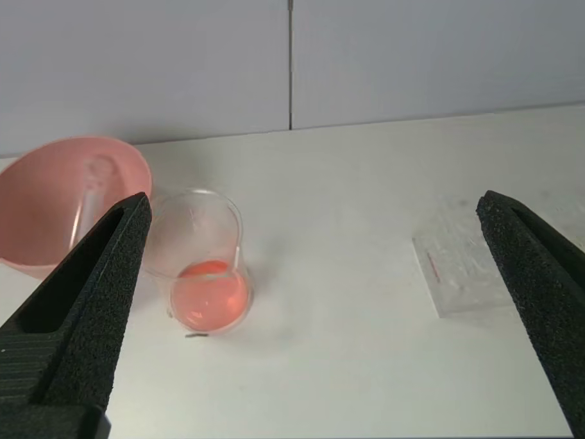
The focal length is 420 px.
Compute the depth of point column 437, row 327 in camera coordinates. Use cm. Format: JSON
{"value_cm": 36.5}
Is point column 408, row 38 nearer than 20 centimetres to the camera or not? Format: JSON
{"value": false}
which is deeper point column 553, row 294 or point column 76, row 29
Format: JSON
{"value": "point column 76, row 29"}
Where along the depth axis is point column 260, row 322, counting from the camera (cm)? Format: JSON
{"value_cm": 37.0}
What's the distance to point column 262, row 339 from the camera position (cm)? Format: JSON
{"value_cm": 36.1}
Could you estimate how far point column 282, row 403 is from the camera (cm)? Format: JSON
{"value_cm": 33.0}
